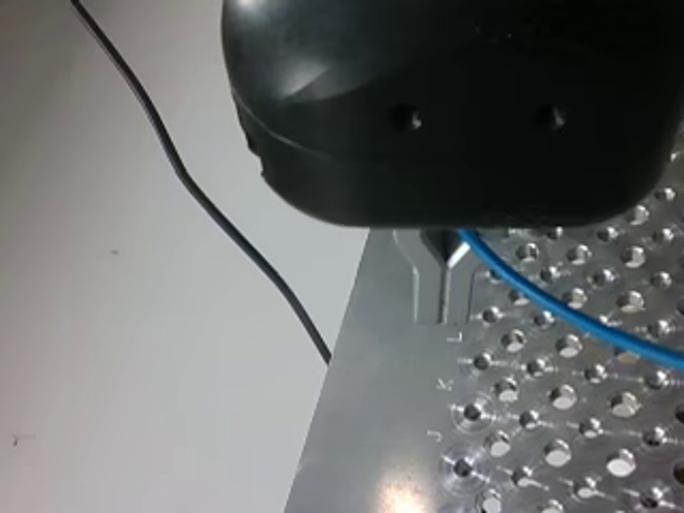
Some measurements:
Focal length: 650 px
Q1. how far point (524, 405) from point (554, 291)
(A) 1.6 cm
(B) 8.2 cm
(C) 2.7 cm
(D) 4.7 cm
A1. (D) 4.7 cm

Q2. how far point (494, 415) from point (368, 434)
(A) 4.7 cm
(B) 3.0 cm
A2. (A) 4.7 cm

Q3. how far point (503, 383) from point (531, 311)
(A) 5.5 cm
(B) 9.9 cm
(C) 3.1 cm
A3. (C) 3.1 cm

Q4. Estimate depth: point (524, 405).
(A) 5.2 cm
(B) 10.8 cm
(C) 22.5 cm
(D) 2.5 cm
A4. (C) 22.5 cm

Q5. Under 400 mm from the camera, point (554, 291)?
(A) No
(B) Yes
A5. (B) Yes

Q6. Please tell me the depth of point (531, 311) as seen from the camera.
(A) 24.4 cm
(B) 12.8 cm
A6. (A) 24.4 cm

